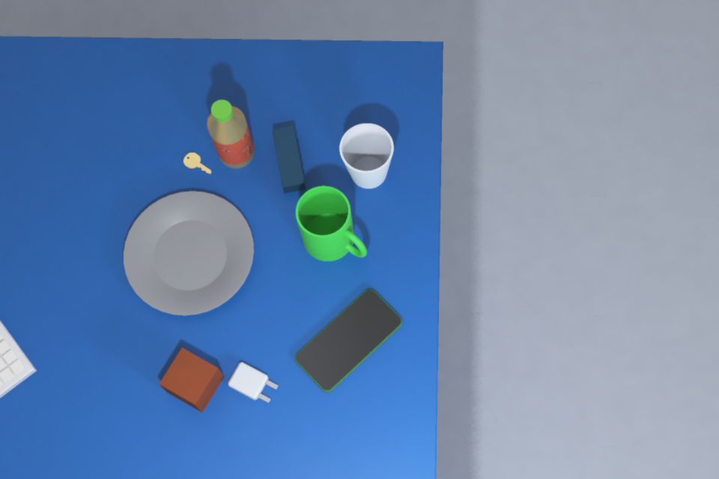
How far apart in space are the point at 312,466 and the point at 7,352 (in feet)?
1.573

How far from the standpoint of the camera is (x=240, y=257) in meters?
1.722

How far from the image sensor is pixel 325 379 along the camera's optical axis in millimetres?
1660

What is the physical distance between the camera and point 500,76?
262.1 centimetres

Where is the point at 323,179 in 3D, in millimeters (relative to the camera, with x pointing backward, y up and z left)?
(-1772, 92, 56)

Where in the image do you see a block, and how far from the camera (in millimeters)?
(288,159), 1756 millimeters

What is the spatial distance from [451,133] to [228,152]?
95.0cm

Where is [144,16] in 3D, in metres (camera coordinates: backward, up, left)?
(-2.714, 0.526, 0.506)

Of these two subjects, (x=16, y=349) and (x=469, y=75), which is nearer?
(x=16, y=349)

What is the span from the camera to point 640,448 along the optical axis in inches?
91.77

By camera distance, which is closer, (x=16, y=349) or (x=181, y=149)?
(x=16, y=349)

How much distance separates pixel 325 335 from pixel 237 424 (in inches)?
7.07

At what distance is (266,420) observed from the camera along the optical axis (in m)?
1.652

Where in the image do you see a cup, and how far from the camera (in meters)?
[367,154], 1.772 meters

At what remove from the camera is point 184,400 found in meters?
1.624

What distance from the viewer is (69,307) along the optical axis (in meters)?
1.721

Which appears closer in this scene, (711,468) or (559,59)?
(711,468)

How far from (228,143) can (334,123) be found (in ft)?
0.632

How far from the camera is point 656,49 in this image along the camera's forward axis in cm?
262.7
